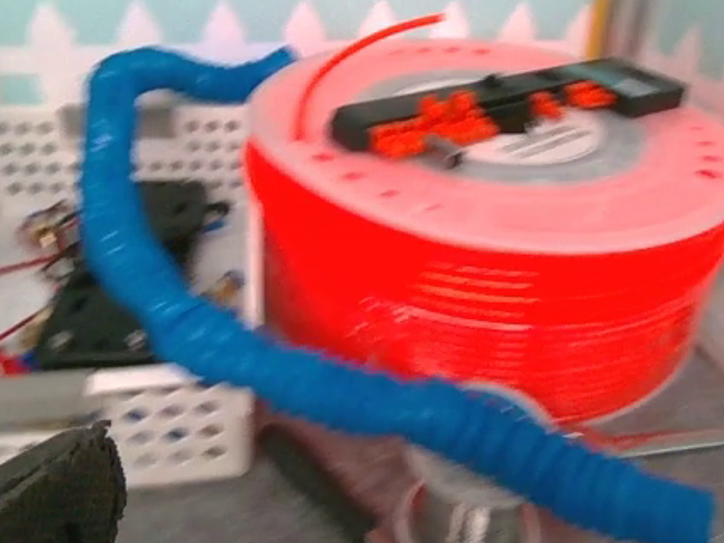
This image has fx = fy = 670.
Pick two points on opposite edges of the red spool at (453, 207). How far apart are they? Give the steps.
Physical span ≈ 25.7 cm
Edges: (249, 147), (711, 283)
Apparent span = √((711 - 249)² + (283 - 147)²) = 482 px
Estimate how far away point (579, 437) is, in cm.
35.1
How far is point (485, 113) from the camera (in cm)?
39.2
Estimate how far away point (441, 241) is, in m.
0.294
